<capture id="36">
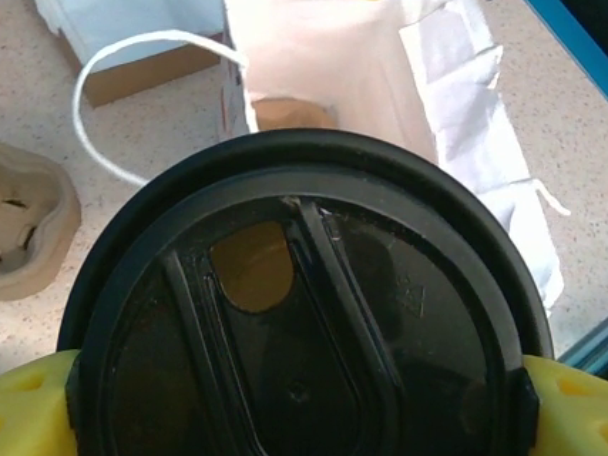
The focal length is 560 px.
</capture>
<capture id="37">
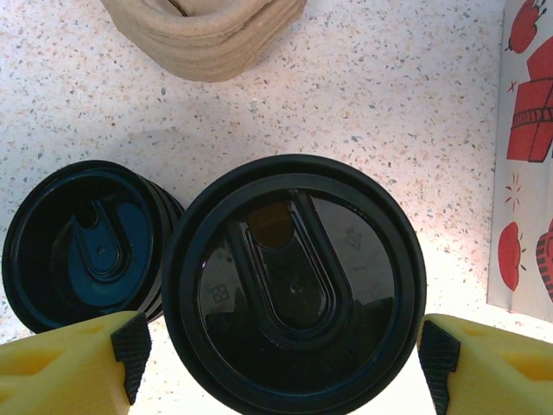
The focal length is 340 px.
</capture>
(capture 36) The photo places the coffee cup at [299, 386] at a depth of 91 mm.
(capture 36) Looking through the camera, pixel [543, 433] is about 80 mm away.
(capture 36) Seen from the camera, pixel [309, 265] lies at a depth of 90 mm.
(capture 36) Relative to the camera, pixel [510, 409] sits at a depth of 90 mm.
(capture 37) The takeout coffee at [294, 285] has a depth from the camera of 108 mm.
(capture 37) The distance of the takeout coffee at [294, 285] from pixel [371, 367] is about 35 mm.
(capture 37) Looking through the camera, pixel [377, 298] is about 107 mm away.
